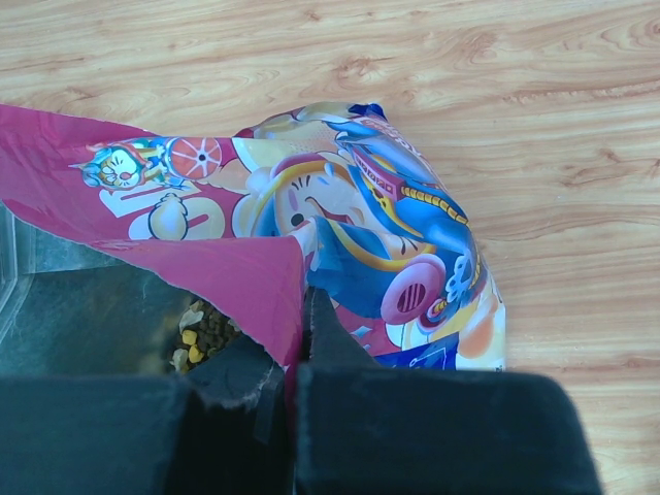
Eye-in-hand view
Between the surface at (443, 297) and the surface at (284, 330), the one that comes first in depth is the surface at (284, 330).
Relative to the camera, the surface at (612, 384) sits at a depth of 0.39 m.
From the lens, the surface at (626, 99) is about 0.40 m away.
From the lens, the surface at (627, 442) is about 0.38 m away.
